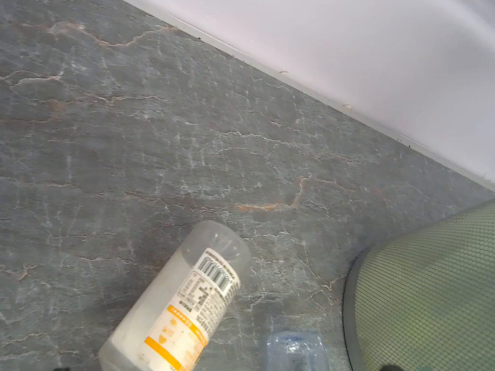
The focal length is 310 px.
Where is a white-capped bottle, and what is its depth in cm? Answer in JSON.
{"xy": [149, 354], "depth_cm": 18.6}
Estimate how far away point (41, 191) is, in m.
0.241
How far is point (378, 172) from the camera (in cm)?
44.9
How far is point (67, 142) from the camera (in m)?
0.262
